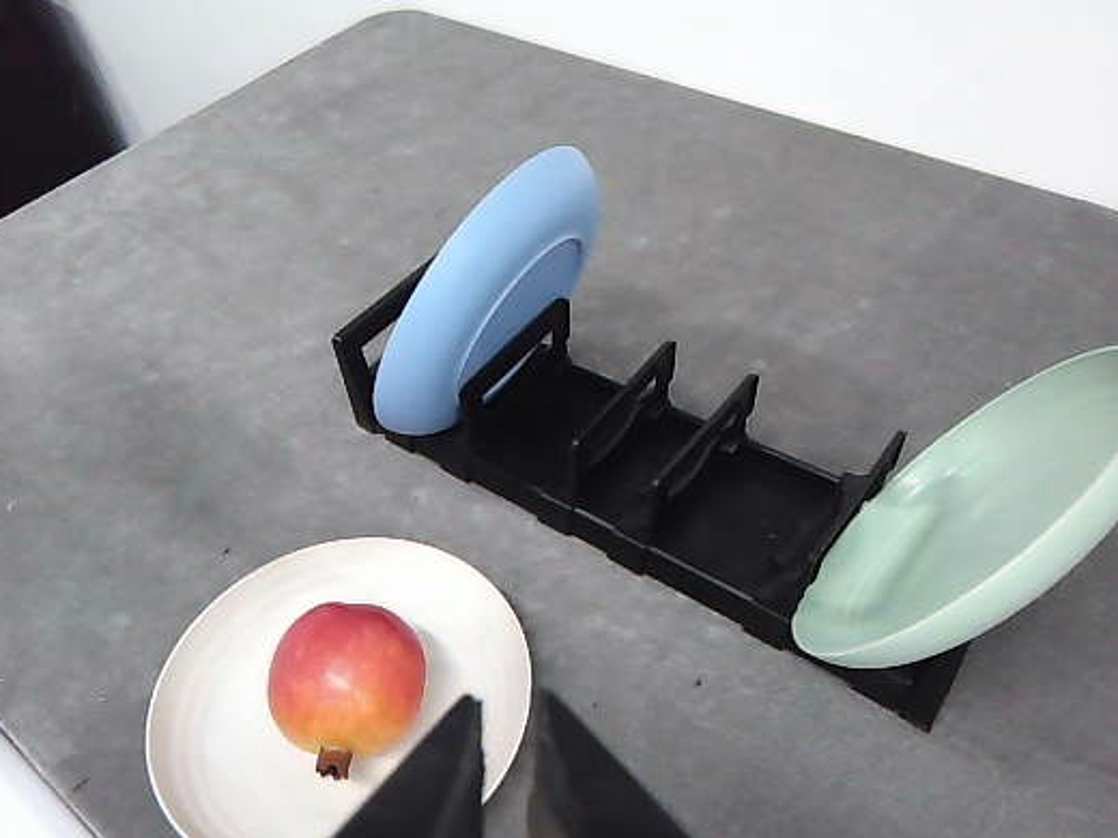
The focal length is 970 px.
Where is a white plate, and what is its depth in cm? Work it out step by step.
Position in the image: (244, 796)
Opposite edges: (148, 770), (518, 625)
Span in pixels = √((518 − 148)² + (770 − 625)²) = 397 px
Actual span ≈ 20.1 cm
Depth = focal length × actual span / span in pixels = 970 × 20.1 / 397 = 49.1 cm
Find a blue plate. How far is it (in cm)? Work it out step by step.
Position in the image: (512, 258)
Opposite edges: (377, 412), (592, 172)
Span in pixels = √((592 − 377)² + (412 − 172)²) = 322 px
Actual span ≈ 18.2 cm
Depth = focal length × actual span / span in pixels = 970 × 18.2 / 322 = 54.8 cm
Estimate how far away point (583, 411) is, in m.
0.64
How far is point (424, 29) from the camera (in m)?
1.04
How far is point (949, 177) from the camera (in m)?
0.78
